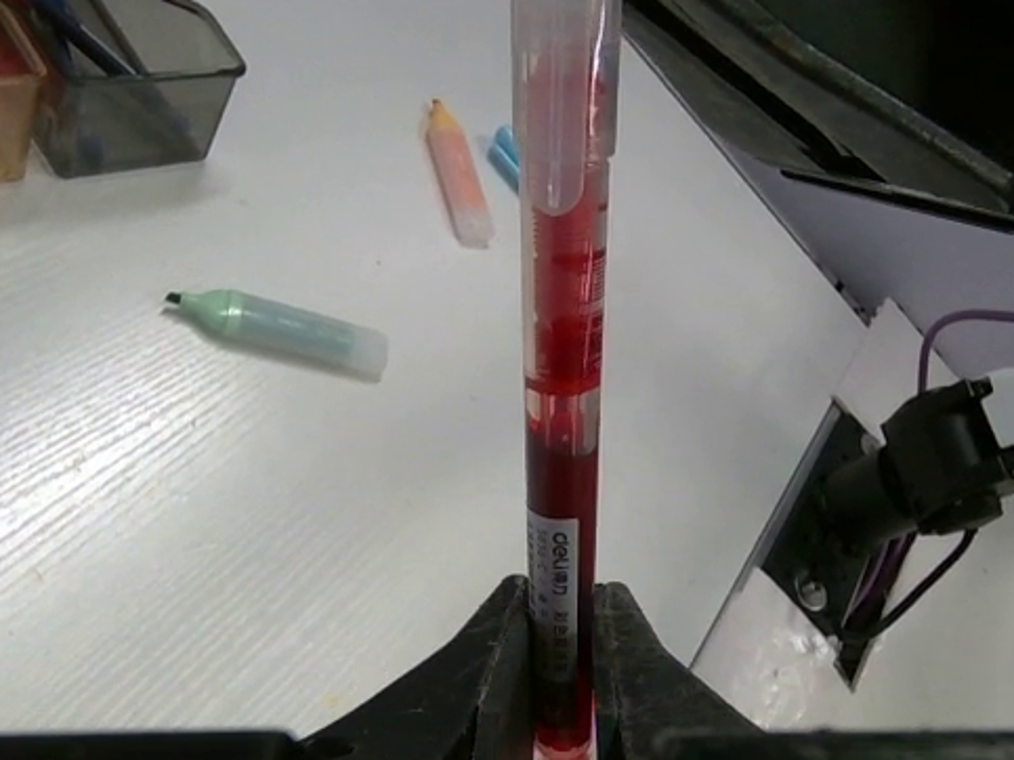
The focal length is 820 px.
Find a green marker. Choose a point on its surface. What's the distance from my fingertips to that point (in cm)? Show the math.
Where the fingertips would meet: at (565, 594), depth ≈ 14.9 cm
Green marker: at (236, 315), depth ≈ 38.1 cm
Ahead = object depth − fingertip depth = 38.1 − 14.9 = 23.2 cm
Right of the fingertips ≈ -16.3 cm
Down from the fingertips ≈ -10.5 cm
Straight-line distance = √(ahead² + right² + down²) = √(23.2² + (-16.3)² + (-10.5)²) = 30.2 cm
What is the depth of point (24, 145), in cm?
34.1
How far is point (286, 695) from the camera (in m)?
0.34
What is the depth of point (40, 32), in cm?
37.5
